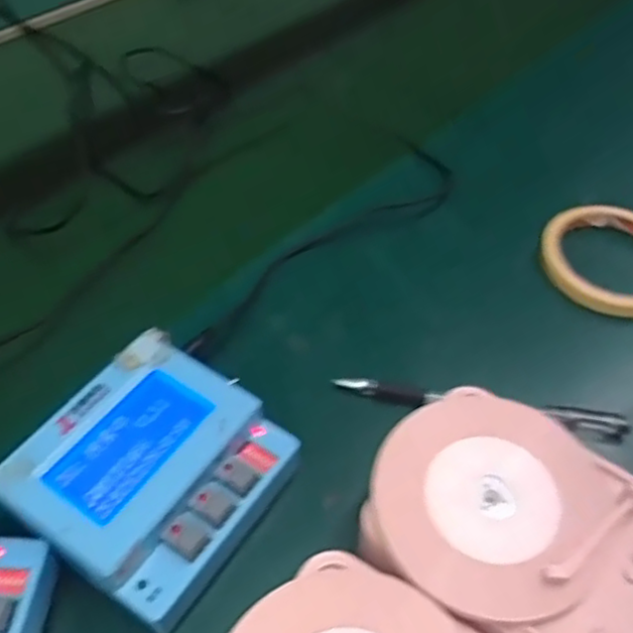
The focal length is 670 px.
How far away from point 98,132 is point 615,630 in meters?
0.455

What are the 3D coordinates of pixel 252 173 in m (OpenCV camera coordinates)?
(-0.049, -0.110, 0.521)

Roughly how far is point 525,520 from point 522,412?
55mm

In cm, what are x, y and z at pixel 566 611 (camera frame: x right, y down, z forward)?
(10.0, 11.7, 26.3)

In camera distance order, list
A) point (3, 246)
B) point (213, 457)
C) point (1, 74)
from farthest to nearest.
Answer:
point (1, 74)
point (3, 246)
point (213, 457)

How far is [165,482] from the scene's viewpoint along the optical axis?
0.976 ft

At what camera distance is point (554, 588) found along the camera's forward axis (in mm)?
265

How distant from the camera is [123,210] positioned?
0.501 meters

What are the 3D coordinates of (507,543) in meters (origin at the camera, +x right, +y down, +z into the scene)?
(0.080, 0.095, 0.277)

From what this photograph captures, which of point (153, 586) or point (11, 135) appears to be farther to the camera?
point (11, 135)

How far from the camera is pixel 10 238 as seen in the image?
492 mm

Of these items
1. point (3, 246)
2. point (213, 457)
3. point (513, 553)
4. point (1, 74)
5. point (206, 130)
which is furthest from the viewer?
point (1, 74)

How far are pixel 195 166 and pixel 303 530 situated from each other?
0.976ft

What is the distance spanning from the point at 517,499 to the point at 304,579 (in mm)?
98

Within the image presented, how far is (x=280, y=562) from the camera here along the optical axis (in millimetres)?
330

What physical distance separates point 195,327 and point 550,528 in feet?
0.776

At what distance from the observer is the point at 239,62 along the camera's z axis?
0.657m

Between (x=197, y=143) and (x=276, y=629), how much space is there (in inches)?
14.98

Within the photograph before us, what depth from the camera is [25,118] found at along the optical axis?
0.658 metres

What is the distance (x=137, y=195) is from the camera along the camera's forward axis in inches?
19.82

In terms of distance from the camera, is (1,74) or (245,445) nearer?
(245,445)

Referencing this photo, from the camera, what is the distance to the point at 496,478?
296 mm
